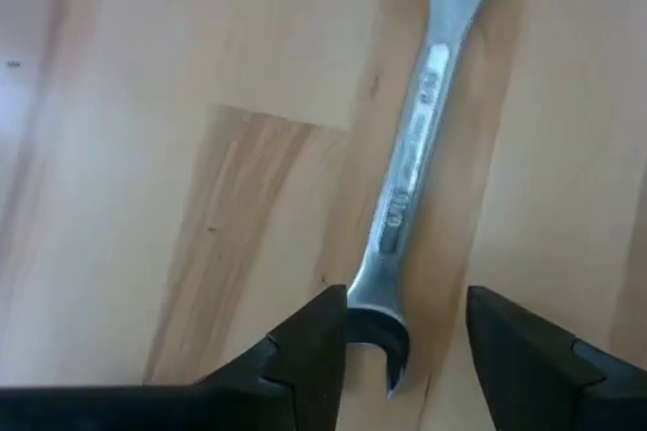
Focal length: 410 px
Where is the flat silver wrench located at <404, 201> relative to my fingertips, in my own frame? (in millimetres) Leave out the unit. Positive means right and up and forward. (-1, 24, 16)
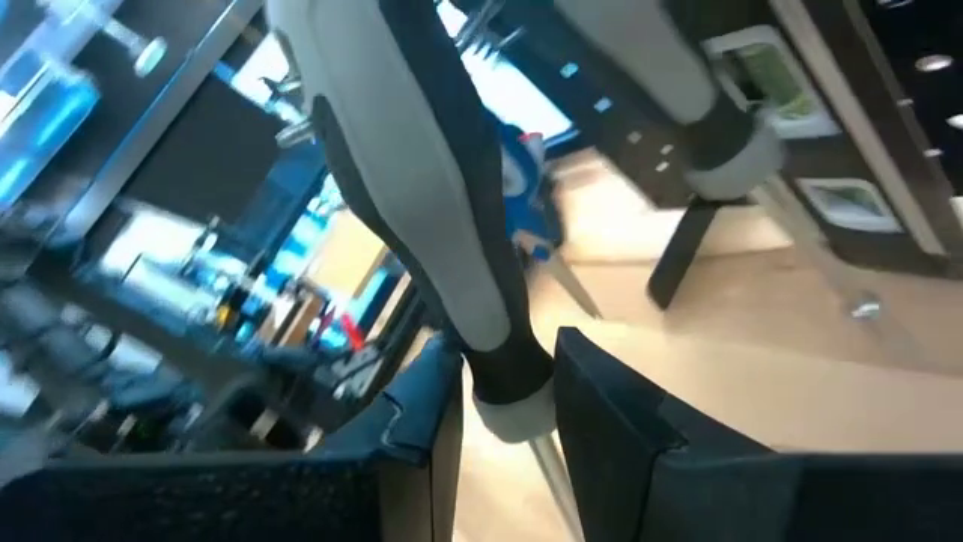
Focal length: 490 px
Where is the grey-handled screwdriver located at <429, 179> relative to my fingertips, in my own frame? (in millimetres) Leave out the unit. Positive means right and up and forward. (-18, 41, -18)
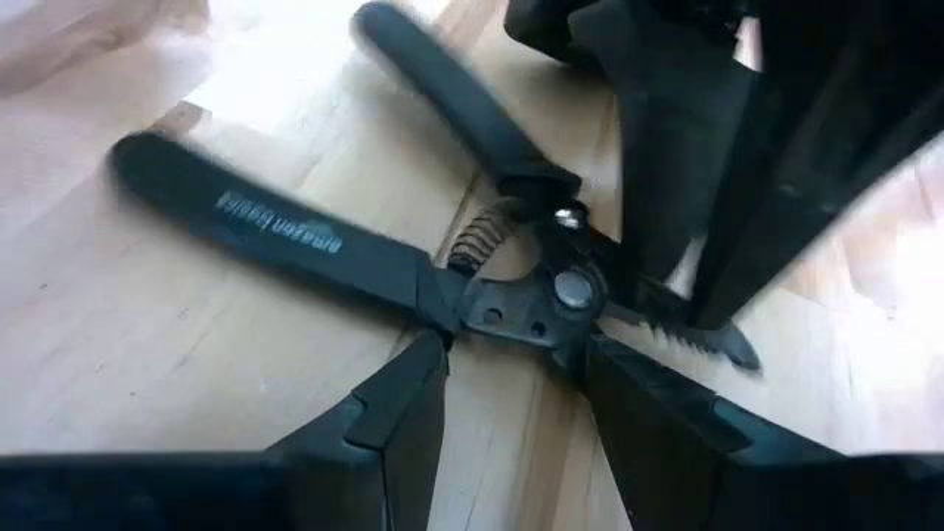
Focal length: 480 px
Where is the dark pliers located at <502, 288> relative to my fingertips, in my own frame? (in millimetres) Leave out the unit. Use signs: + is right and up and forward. (-4, 13, 7)
